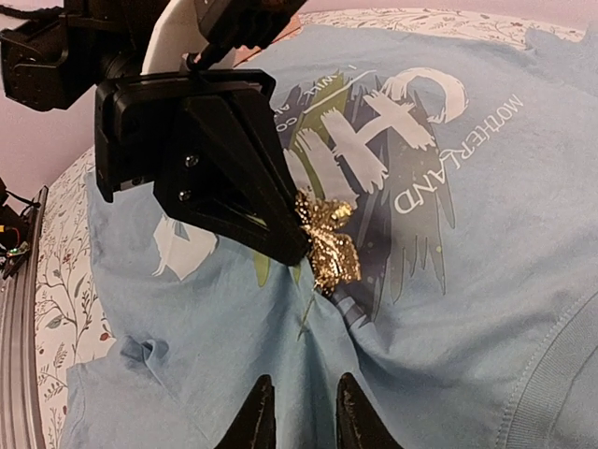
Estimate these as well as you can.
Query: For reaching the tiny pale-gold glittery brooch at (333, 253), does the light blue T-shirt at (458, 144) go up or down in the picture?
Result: down
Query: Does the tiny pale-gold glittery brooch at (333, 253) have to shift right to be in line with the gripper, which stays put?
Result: no
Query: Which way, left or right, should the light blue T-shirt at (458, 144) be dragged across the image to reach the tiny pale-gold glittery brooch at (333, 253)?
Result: left
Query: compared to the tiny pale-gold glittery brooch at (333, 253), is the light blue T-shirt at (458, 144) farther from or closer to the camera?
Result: farther
